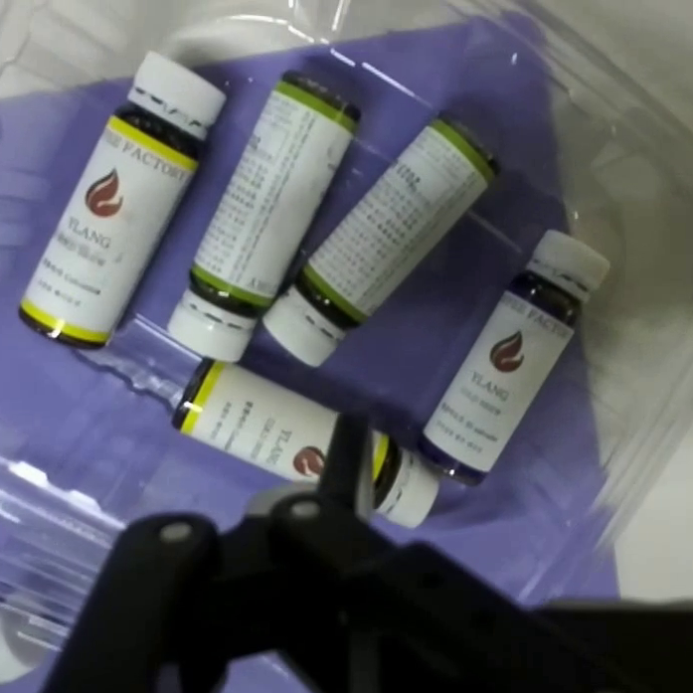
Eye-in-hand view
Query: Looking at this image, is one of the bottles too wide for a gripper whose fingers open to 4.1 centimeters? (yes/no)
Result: No
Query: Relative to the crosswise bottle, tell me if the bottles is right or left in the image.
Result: right
